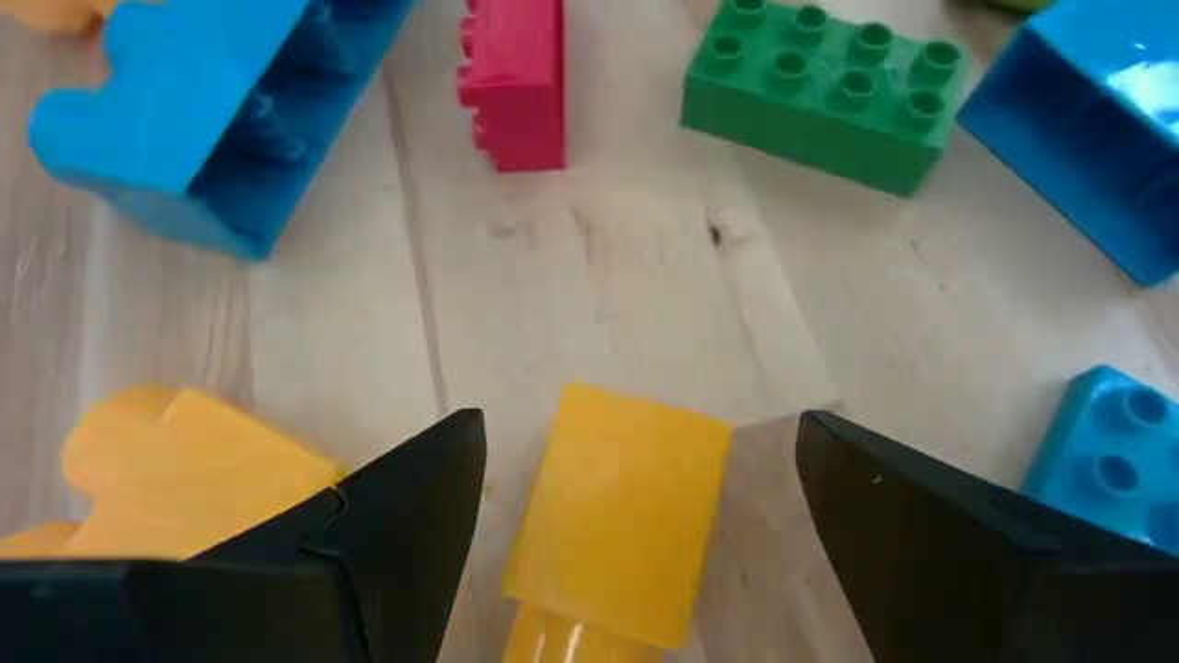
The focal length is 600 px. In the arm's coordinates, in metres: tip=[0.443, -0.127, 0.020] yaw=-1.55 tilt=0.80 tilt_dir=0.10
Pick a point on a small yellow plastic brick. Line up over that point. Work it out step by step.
Small yellow plastic brick: pixel (608, 555)
Spot straight below the gripper: (648, 440)
Offset right in the picture ~ -0.007 m
Offset up in the picture ~ -0.020 m
Picture right, in the arm's axes = (cos(yaw), sin(yaw)) = (cos(-1.55), sin(-1.55)) = (0.021, -1.000)
Picture up, in the arm's axes = (-sin(yaw), cos(yaw)) = (1.000, 0.021)
Move = offset right * picture right + offset up * picture up = -0.007 * (0.021, -1.000) + (-0.020) * (1.000, 0.021) = (-0.020, 0.007) m
Target = tip + move = (0.443, -0.127) + (-0.020, 0.007) = (0.423, -0.120) m
Length of the move = sqrt((-0.020)**2 + 0.007**2) = 0.021 m
Lined up to begin with (within 0.02 m)? 0.021 >= 0.02, so no
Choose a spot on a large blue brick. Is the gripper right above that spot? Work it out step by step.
Large blue brick: pixel (194, 140)
Spot straight below the gripper: (648, 440)
Offset right in the picture ~ -0.104 m
Offset up in the picture ~ 0.071 m
Picture right, in the arm's axes = (cos(yaw), sin(yaw)) = (cos(-1.55), sin(-1.55)) = (0.021, -1.000)
Picture up, in the arm's axes = (-sin(yaw), cos(yaw)) = (1.000, 0.021)
Move = offset right * picture right + offset up * picture up = -0.104 * (0.021, -1.000) + 0.071 * (1.000, 0.021) = (0.069, 0.105) m
Target = tip + move = (0.443, -0.127) + (0.069, 0.105) = (0.512, -0.022) m
Length of the move = sqrt(0.069**2 + 0.105**2) = 0.126 m
Lined up (within 0.02 m)? 0.126 >= 0.02, so no
